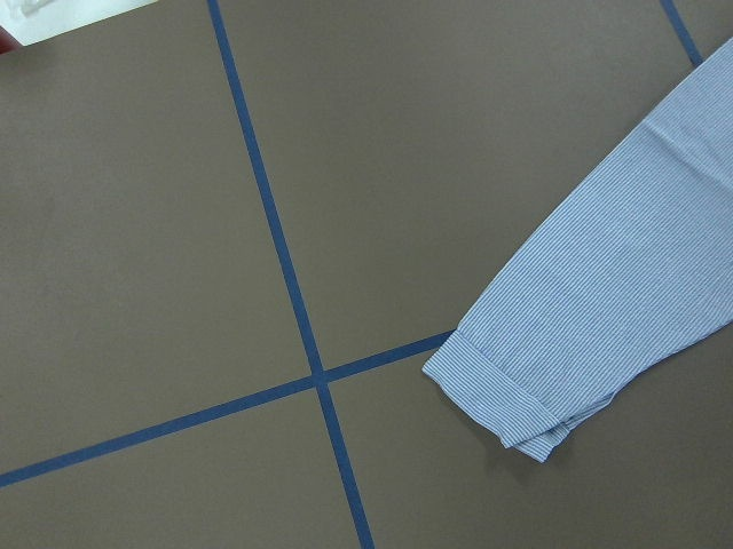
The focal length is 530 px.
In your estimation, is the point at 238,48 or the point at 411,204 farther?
the point at 238,48

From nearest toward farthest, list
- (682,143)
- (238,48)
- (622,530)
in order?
1. (622,530)
2. (682,143)
3. (238,48)

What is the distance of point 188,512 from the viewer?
0.421 m

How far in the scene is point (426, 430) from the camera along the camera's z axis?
0.423 metres

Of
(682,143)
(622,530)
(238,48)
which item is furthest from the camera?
(238,48)

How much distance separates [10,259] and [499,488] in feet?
1.517

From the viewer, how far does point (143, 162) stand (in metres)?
0.486

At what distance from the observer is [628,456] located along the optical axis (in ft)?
1.344

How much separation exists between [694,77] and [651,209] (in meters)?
0.131

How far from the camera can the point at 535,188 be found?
0.459 metres

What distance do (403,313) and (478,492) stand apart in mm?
150

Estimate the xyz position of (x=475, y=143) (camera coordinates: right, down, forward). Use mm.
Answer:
(96, -119, 470)

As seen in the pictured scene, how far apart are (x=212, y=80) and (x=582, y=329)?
39.8 centimetres

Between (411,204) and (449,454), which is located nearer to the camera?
(449,454)

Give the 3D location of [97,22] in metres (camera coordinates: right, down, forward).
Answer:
(-0.265, -0.252, 0.521)

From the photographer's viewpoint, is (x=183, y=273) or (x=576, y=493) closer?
(x=576, y=493)

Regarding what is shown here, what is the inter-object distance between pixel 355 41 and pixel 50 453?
44.8cm

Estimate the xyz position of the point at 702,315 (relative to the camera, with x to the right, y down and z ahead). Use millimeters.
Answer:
(270, 30, 427)

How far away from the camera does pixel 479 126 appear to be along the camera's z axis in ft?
1.553

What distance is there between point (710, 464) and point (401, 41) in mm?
440

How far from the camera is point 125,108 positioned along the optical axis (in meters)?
0.499

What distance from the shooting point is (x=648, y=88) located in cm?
47.1

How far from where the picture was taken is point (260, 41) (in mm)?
505
